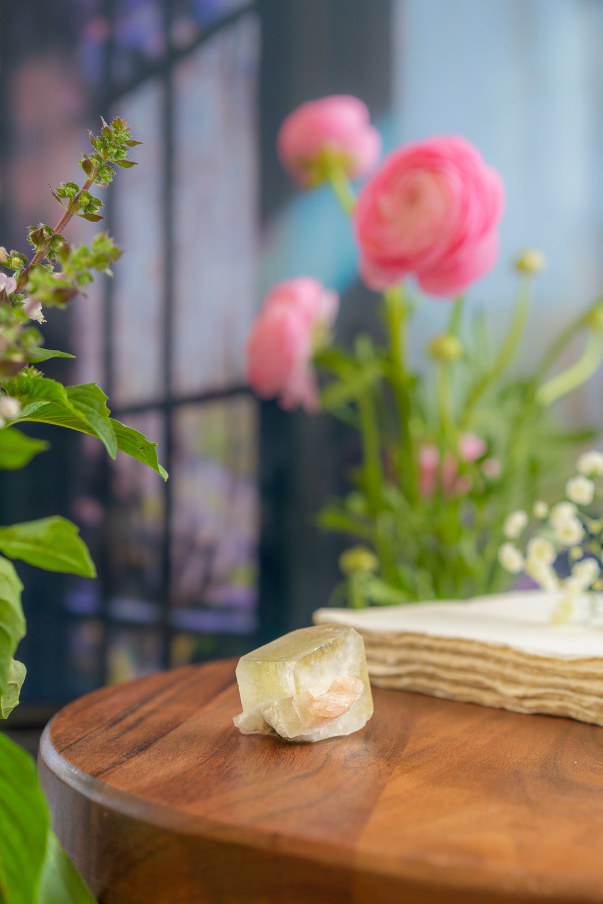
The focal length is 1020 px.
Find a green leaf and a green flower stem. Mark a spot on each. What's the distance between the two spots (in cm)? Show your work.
Green leaf: pixel (81, 415), depth ≈ 19.7 cm
Green flower stem: pixel (399, 381), depth ≈ 42.8 cm
Offset across the image ≈ 8.7 cm
Depth offset = 42.8 - 19.7 = 23.1 cm
Total distance = √(offset across the image² + depth offset²) = √(8.7² + 23.1²) = 24.7 cm
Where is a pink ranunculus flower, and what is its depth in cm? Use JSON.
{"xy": [429, 216], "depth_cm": 38.3}
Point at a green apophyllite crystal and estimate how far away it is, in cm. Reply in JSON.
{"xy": [307, 685], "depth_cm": 22.6}
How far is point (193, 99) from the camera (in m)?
0.531
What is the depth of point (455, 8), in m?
0.538
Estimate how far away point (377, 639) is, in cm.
27.7
